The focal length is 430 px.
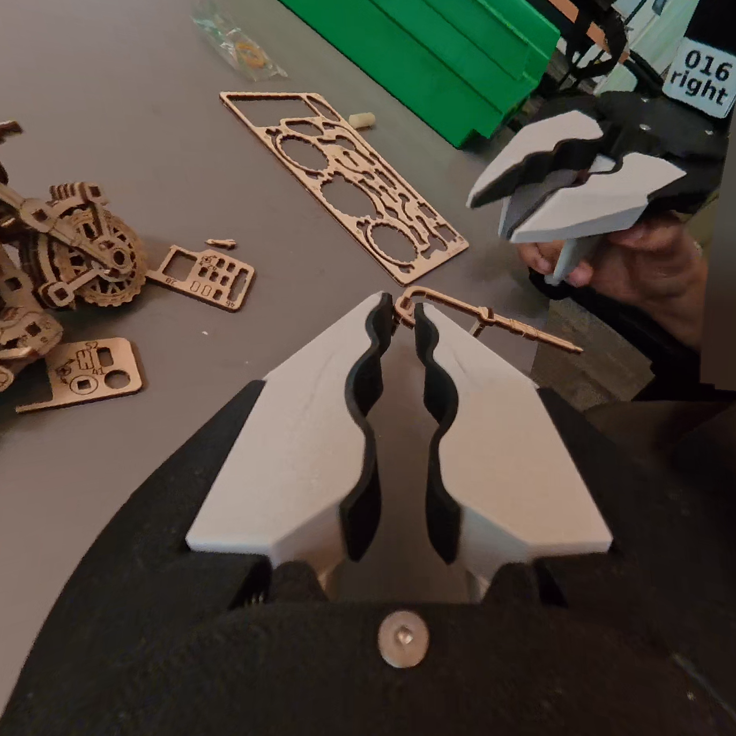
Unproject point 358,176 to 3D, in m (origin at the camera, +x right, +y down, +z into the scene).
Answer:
(-0.004, -0.131, 0.288)

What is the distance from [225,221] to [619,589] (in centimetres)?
21.7

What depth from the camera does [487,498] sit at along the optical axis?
0.231ft

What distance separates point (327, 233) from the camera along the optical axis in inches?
9.75

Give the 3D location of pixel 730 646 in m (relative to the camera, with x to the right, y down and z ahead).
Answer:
(0.045, 0.034, 0.051)

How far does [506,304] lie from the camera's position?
0.291m

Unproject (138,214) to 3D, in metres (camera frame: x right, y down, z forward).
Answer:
(-0.099, -0.068, 0.198)

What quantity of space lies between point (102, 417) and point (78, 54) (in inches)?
8.20

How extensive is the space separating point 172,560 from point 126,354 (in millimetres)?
114

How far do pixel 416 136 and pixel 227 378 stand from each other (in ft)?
0.992

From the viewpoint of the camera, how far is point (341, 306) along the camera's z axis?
0.222 m

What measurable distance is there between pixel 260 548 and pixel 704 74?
0.293m

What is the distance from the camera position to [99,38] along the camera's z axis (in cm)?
24.8

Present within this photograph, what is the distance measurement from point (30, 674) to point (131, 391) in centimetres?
10.9

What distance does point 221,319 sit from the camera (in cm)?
18.8

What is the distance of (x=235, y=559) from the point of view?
66 mm

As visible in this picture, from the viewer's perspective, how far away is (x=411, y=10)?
0.336 metres

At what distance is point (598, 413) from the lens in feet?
0.944
